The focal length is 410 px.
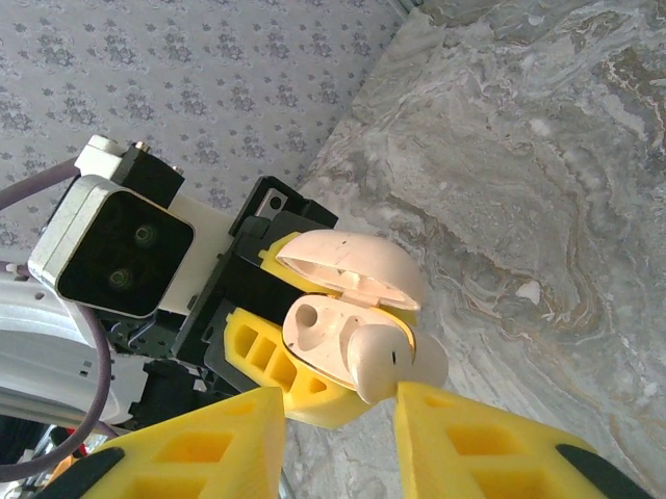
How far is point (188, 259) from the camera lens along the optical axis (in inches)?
7.11

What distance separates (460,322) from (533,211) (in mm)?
119

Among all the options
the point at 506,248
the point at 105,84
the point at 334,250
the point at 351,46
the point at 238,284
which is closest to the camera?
the point at 334,250

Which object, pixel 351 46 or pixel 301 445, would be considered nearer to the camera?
pixel 301 445

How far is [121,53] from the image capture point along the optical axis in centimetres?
62.5

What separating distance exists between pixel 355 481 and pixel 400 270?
0.336m

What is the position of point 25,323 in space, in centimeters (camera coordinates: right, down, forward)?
(-23.3, 5.6, 30.3)

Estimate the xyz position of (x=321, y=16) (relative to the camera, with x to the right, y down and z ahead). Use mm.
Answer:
(-26, -426, 738)

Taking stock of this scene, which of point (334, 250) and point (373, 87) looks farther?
point (373, 87)

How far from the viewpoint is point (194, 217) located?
18.1cm

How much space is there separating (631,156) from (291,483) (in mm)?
438

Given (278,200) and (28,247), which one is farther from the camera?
(28,247)

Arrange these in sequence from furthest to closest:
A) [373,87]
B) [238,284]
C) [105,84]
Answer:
1. [373,87]
2. [105,84]
3. [238,284]

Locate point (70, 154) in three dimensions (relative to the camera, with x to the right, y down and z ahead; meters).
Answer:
(-0.418, -0.149, 0.635)

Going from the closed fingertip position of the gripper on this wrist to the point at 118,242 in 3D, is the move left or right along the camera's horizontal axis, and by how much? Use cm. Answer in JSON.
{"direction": "left", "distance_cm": 7.7}

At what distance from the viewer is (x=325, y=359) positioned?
0.390 feet

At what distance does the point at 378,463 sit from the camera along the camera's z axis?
35.9cm

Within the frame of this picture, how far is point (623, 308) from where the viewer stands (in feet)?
0.896

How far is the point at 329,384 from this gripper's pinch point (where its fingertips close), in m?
0.036

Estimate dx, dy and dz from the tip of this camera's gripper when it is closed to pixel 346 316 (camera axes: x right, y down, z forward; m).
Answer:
(0.002, -0.016, 0.027)

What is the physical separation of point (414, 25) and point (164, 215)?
71.9 cm

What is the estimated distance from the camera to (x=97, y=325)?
271mm

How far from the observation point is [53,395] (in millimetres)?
412

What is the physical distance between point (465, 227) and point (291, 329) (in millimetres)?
319

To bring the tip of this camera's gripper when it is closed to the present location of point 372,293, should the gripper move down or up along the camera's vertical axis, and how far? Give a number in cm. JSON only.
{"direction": "up", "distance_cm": 2.3}

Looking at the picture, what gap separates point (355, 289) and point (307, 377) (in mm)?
34

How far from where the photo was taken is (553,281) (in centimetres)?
31.9
